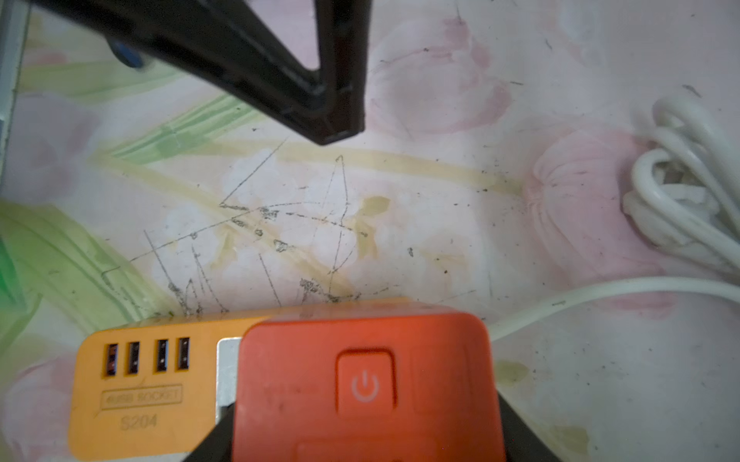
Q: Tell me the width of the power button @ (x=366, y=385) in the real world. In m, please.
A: Maybe 0.012 m.
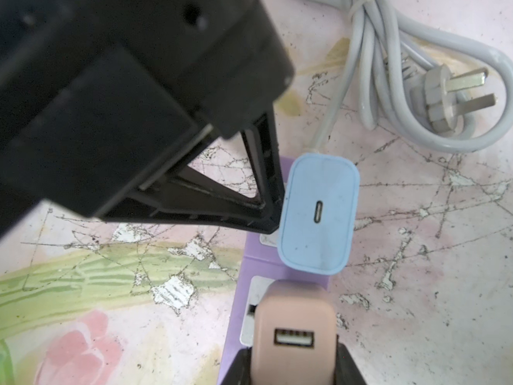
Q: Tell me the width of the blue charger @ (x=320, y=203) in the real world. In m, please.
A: Maybe 0.027 m.
